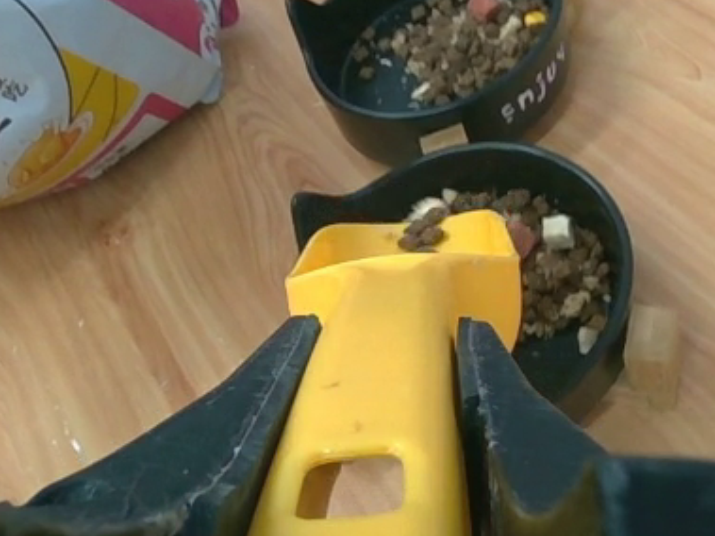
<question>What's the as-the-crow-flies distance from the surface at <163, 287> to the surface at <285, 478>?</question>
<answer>~35.4 cm</answer>
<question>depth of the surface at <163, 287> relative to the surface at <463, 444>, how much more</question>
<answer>~33.5 cm</answer>
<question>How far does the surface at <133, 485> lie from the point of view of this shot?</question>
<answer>~7.8 cm</answer>
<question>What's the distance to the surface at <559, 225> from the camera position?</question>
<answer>~31.0 cm</answer>
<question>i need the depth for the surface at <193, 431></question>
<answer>~9.5 cm</answer>
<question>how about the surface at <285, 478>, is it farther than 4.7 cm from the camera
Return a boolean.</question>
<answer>True</answer>
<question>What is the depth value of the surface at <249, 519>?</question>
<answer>~8.3 cm</answer>
